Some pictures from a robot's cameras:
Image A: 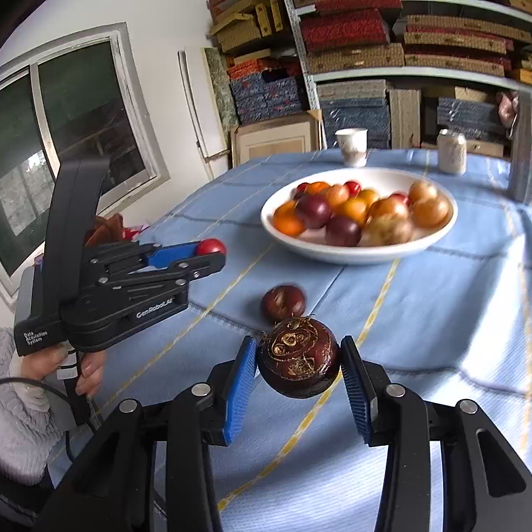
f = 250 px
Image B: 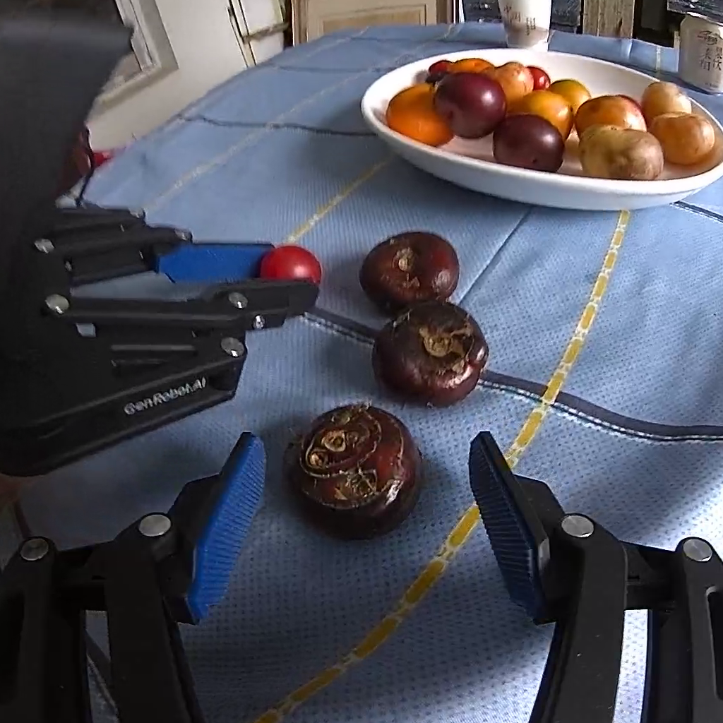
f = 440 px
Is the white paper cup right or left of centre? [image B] Right
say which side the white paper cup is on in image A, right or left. Right
